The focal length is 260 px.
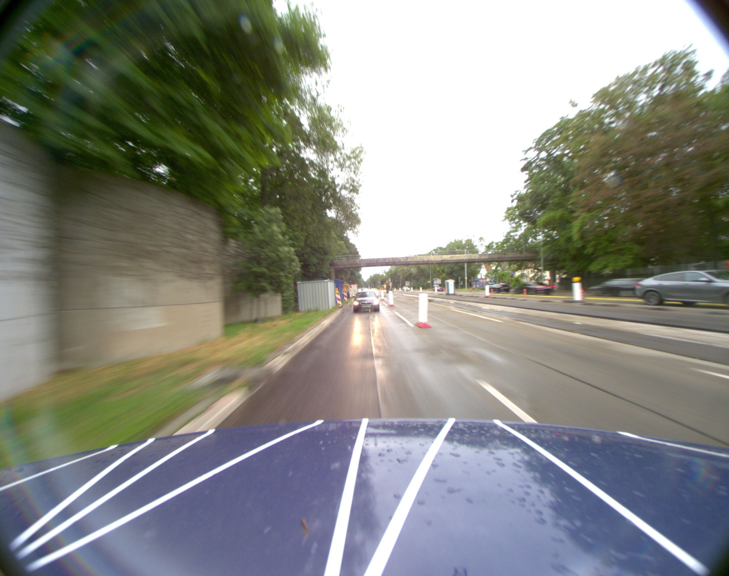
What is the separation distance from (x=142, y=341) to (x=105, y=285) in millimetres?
1454

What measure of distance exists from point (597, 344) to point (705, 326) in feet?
14.5

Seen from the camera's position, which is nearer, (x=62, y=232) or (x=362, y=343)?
(x=62, y=232)

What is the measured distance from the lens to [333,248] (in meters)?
25.1

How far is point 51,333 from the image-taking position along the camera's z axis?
5.22m

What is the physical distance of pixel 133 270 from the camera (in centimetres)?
598

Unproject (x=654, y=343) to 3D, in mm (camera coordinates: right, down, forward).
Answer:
(7816, 1419, 6927)

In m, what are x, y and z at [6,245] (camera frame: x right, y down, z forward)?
(-5.54, -0.70, 3.94)

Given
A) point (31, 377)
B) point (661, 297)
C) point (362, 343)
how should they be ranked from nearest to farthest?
1. point (31, 377)
2. point (362, 343)
3. point (661, 297)

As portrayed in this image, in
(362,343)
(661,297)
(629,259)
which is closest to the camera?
(362,343)

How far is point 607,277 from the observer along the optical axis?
28723 millimetres

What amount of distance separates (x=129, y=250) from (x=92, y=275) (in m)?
0.85

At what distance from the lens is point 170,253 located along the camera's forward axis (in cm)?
659

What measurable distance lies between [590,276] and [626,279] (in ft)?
14.1

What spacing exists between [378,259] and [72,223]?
3194 centimetres

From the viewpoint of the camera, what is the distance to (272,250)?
12.8 metres

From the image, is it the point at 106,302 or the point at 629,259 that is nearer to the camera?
the point at 106,302

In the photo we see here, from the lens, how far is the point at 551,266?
38.8m

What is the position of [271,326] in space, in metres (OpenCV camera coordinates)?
(-4.41, 1.68, 11.92)

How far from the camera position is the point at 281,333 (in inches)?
361

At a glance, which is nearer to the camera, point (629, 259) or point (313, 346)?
point (313, 346)

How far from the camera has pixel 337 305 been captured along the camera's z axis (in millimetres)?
20306

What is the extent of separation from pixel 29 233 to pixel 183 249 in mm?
2644
